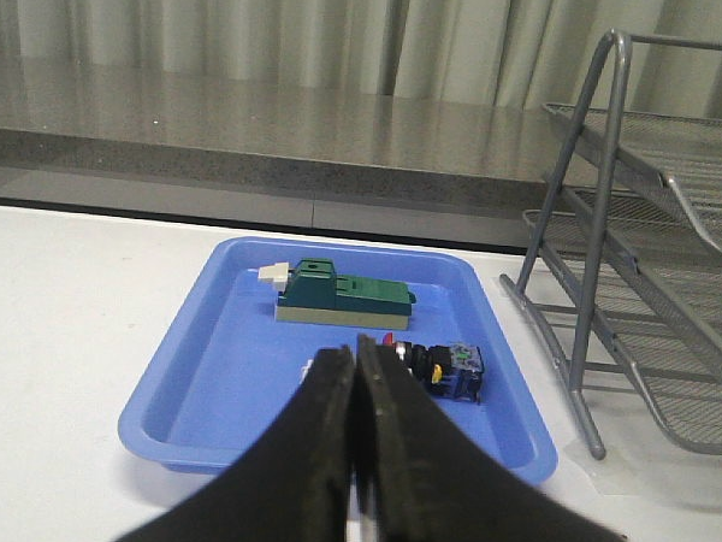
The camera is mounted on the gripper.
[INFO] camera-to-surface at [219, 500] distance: 2.5 inches
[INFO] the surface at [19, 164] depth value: 27.3 inches
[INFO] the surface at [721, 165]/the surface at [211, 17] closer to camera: The surface at [721, 165]
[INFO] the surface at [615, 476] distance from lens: 15.7 inches
